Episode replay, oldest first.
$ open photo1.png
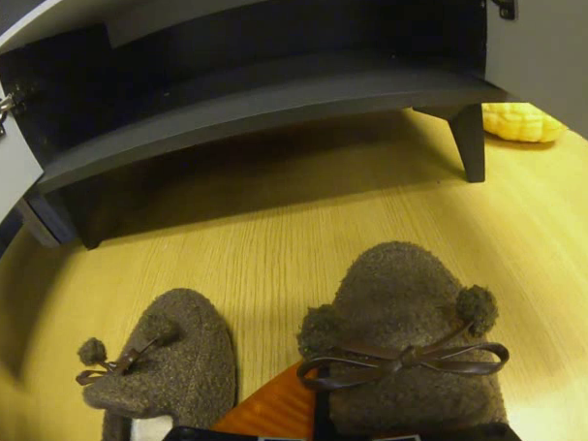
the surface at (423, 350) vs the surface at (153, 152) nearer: surface at (423, 350)
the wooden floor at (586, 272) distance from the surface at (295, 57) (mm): 492
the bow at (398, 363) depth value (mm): 98
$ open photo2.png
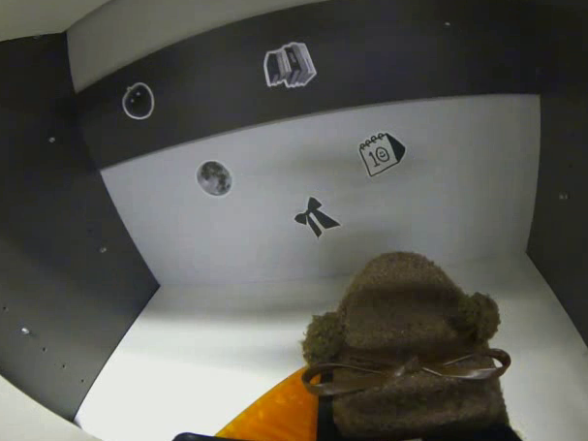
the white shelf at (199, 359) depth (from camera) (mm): 292
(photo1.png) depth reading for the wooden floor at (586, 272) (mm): 179
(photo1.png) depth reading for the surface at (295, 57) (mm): 423
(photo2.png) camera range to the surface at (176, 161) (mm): 326
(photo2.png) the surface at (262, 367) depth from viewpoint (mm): 267
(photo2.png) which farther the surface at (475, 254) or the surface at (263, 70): surface at (475, 254)
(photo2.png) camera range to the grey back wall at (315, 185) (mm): 315
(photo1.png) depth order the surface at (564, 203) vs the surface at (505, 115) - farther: surface at (505, 115)
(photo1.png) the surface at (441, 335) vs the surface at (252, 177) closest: surface at (441, 335)
